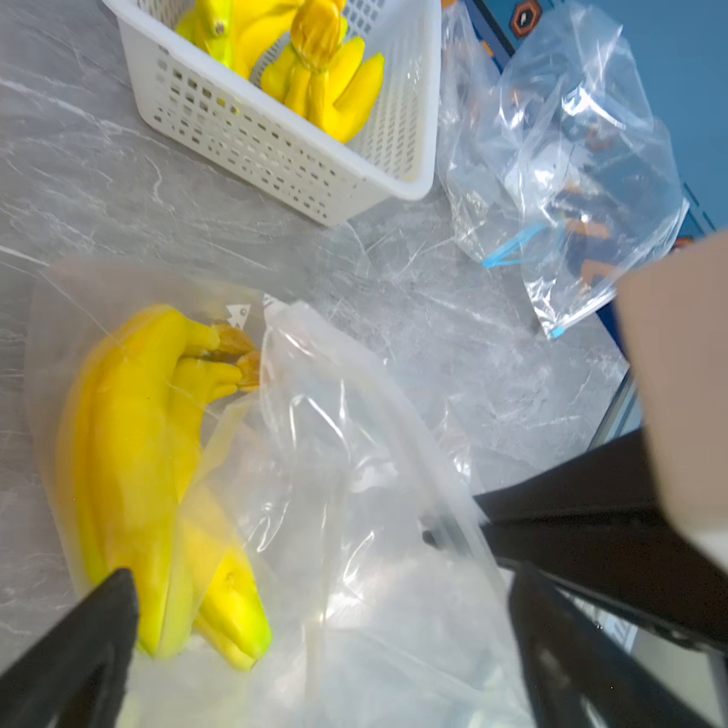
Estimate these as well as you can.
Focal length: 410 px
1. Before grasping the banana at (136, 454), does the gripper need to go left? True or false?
true
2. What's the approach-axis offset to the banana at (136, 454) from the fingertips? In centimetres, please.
8.2 cm
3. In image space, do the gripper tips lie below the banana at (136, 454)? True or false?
true
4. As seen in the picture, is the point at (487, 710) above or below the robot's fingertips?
below
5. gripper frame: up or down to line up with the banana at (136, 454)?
down
